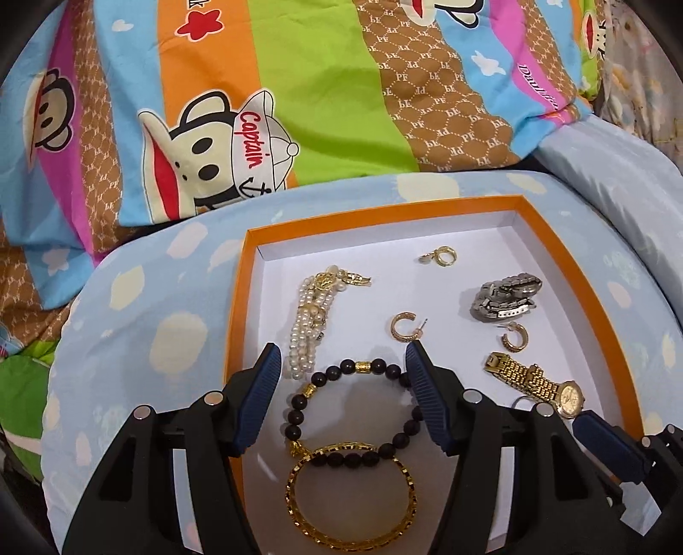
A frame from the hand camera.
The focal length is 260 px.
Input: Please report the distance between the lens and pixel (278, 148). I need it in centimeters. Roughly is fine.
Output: approximately 29 centimeters
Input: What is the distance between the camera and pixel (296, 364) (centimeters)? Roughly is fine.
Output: approximately 13 centimeters
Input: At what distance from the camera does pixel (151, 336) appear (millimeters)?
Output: approximately 157 millimeters
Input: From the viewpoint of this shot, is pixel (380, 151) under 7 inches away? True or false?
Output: false
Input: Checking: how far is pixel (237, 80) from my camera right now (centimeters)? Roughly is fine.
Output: approximately 24 centimeters
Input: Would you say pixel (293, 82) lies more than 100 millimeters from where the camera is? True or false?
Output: true
